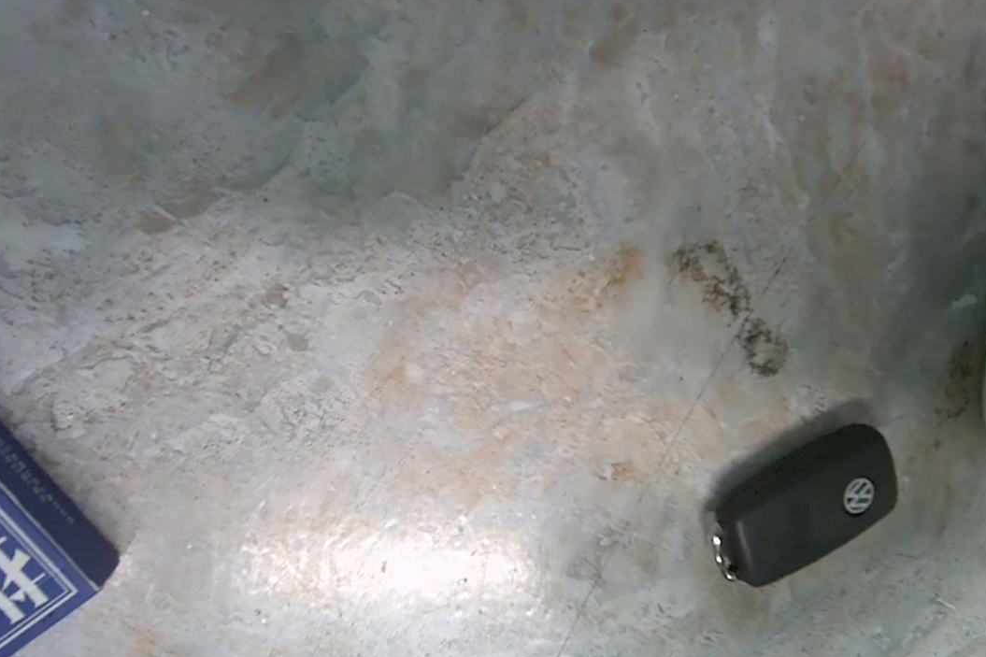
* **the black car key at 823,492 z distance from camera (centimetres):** 20.7
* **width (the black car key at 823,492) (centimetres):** 3.6
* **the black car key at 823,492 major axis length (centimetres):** 6.8
